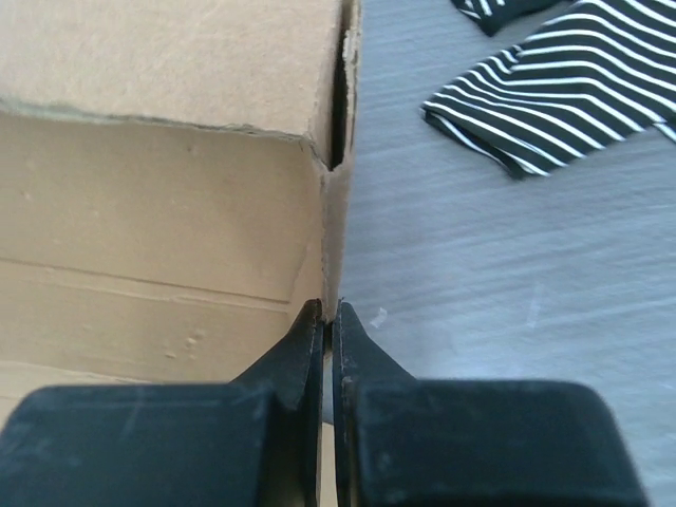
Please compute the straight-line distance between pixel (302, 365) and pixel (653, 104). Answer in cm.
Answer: 29.0
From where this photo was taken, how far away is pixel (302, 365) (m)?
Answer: 0.088
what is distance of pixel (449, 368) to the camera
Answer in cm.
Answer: 23.7
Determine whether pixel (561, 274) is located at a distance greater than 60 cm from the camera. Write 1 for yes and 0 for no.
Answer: 0
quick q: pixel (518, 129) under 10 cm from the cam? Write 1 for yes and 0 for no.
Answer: 0
